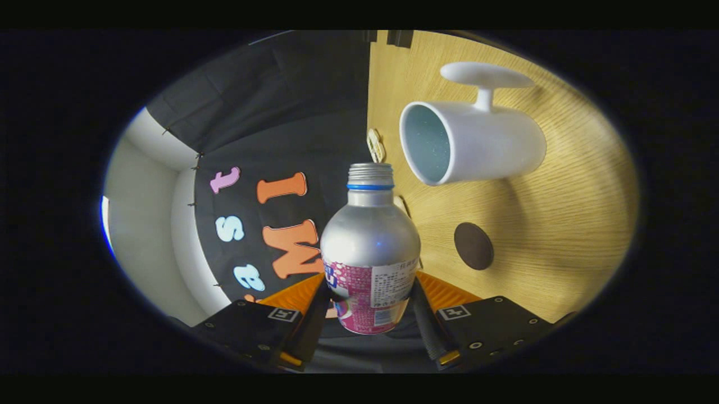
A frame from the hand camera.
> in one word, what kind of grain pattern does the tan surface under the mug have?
woodgrain
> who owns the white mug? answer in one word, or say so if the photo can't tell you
unknown
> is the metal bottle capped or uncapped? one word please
uncapped
> Distance of the silver bottle seen at (x=369, y=247) relative to the point at (x=212, y=185)? Roughly is fine. Don't use digits.
Thirty-eight inches
> Nearer to camera: the point at (x=358, y=141), or the point at (x=477, y=211)?
The point at (x=477, y=211)
> Ranking the silver bottle seen at (x=369, y=247) and the point at (x=331, y=116) by distance from the camera, which comes out farther?
The point at (x=331, y=116)
